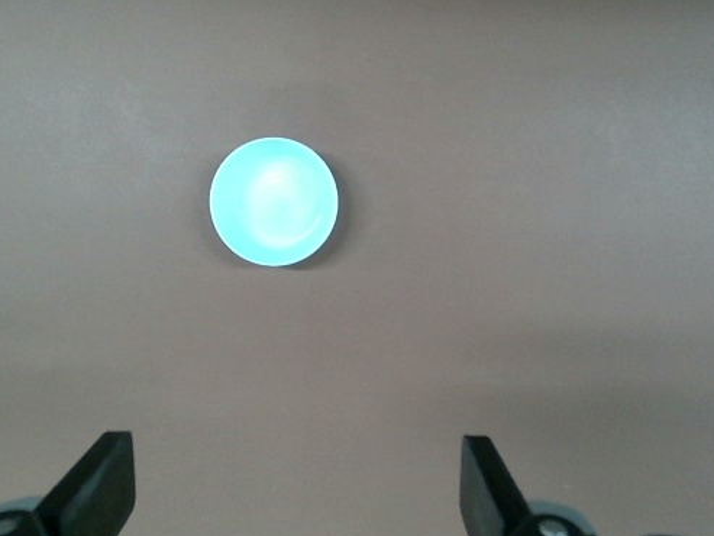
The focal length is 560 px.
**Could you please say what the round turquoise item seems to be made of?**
It seems to be made of smooth plastic, though a glazed material is also possible.

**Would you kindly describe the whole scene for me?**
A single round, light turquoise bowl sits on a plain greyish-brown surface, left of centre and towards the top of the view. Two dark gripper fingers reach in from the bottom left and bottom right. The rest of the surface is empty.

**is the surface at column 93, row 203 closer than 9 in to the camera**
No

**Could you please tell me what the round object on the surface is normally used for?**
It looks like a bowl, which is normally used for holding or serving food.

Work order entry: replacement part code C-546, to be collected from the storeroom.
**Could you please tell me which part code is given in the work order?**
The part code is C-546.

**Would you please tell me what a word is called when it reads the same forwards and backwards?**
A word that reads the same forwards and backwards is called a palindrome.

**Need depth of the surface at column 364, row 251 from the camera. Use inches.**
22.3 in

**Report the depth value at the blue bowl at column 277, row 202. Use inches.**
22.0 in

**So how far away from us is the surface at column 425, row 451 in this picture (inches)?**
23.1 in

